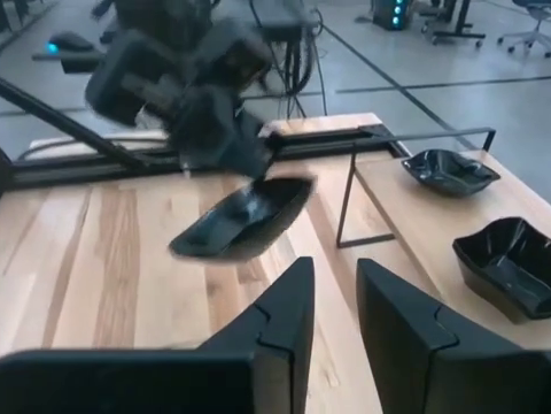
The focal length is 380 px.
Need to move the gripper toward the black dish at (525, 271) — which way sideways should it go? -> right
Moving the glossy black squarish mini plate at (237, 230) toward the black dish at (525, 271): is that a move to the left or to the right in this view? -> right
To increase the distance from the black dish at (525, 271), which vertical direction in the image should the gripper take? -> up
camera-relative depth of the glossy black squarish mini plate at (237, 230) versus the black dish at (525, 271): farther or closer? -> closer
